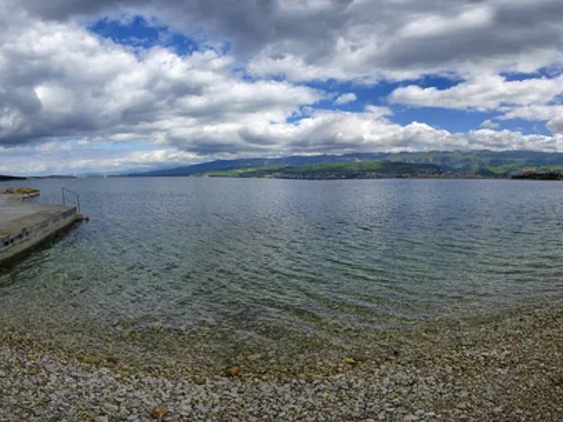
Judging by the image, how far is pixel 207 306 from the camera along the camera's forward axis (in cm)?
1975

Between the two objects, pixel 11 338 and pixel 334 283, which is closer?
pixel 11 338

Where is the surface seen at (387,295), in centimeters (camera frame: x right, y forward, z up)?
(539, 2084, -433)

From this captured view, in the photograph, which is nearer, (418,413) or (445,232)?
(418,413)

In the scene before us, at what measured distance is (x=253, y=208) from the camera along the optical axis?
76549mm

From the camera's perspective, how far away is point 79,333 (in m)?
16.3

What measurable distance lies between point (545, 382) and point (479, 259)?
20.0 m

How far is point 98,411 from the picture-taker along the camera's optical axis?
31.6ft

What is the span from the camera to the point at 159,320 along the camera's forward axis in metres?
17.8

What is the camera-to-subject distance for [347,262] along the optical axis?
95.3ft

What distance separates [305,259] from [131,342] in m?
16.5

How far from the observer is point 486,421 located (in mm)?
8804

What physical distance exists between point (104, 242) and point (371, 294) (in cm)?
2865

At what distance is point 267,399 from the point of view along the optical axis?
1047 cm

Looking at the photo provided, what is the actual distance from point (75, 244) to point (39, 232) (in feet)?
11.4

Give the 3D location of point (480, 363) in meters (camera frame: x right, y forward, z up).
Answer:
(5.94, 12.05, -4.54)

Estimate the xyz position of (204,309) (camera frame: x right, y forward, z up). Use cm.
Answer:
(-350, 1933, -456)

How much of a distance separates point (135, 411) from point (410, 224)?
149 feet

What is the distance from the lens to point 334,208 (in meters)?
75.5

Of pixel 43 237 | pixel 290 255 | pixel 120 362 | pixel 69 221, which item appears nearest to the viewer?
pixel 120 362

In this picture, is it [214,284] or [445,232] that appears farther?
[445,232]

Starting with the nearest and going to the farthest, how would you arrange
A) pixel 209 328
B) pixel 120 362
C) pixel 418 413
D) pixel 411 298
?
pixel 418 413
pixel 120 362
pixel 209 328
pixel 411 298

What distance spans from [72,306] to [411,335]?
15.3m
